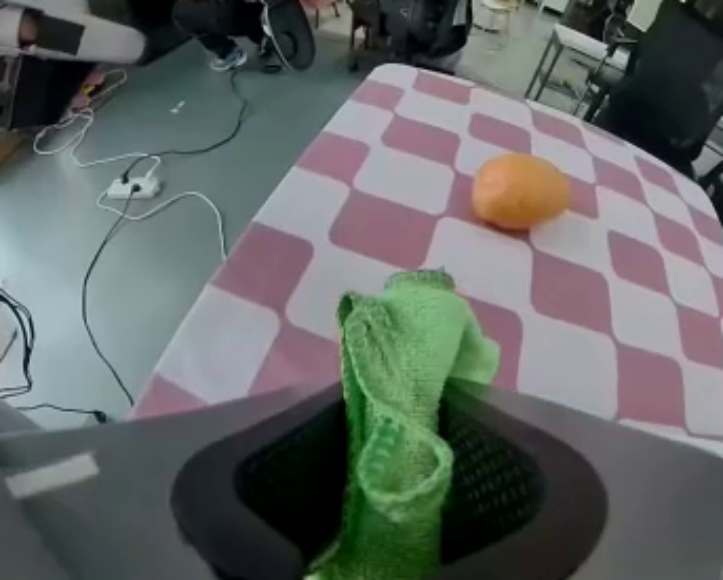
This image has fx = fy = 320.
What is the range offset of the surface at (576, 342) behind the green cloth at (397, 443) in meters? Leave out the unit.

0.147

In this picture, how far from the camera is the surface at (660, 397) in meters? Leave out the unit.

0.207

